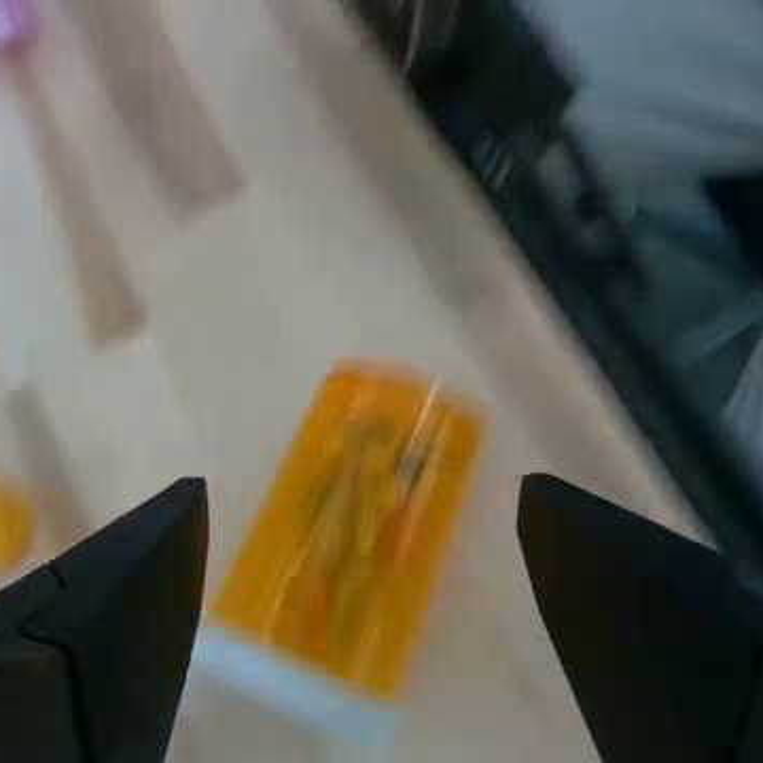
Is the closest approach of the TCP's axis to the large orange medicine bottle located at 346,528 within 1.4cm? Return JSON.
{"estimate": false}
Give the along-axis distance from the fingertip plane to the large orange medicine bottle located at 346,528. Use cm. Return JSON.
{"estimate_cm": 4.7}
